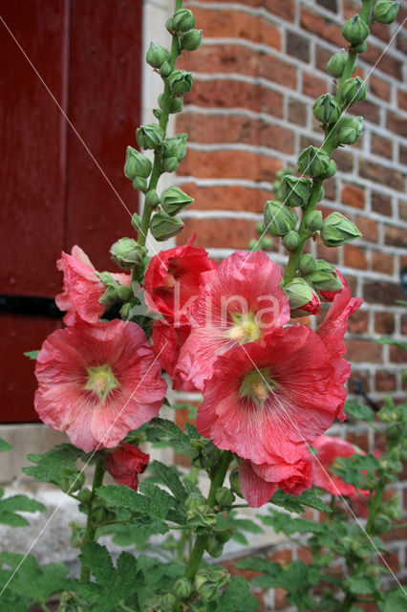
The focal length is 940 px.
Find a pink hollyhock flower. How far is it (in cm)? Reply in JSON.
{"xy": [273, 396], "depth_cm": 67.7}
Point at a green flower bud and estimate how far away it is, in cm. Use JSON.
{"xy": [338, 230], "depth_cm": 70.6}
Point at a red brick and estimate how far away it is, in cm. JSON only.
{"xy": [230, 165], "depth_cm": 137.9}
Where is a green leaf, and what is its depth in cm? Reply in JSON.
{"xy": [299, 501], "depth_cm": 68.7}
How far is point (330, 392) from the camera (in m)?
0.660
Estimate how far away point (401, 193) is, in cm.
172.2
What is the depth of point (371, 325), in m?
1.600
